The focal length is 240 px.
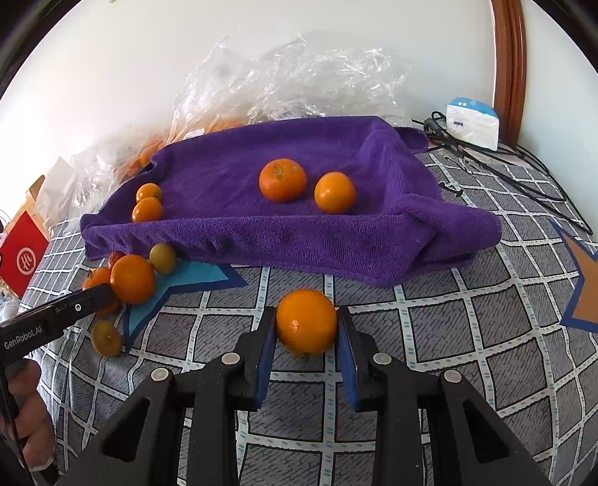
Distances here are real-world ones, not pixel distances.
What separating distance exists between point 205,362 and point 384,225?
129 mm

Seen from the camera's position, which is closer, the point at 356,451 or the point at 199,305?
the point at 356,451

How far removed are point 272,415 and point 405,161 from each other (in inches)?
8.02

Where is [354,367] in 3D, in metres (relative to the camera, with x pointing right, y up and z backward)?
(0.019, -0.043, -0.072)

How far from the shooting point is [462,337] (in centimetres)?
10.0

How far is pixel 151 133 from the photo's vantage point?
0.384 metres

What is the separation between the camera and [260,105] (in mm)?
350

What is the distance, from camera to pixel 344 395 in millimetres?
96

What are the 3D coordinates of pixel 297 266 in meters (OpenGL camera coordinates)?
(-0.001, -0.015, -0.153)

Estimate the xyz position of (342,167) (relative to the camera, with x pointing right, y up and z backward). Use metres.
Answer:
(0.044, 0.077, -0.230)

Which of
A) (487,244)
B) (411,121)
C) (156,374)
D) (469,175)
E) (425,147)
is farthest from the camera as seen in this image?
(411,121)

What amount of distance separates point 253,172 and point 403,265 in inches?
7.71

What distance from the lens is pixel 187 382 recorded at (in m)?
0.065

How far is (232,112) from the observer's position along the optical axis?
0.370 metres

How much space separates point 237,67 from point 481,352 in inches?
19.30

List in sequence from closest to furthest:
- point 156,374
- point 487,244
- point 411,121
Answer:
1. point 156,374
2. point 487,244
3. point 411,121

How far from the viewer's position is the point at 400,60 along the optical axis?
27.2 centimetres

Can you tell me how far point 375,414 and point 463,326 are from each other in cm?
6.8

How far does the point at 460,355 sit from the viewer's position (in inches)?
3.69

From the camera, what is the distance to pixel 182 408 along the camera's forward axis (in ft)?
0.197

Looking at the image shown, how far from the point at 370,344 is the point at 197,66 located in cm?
46.0

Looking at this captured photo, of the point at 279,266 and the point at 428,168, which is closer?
the point at 279,266

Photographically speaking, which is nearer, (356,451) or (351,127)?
(356,451)
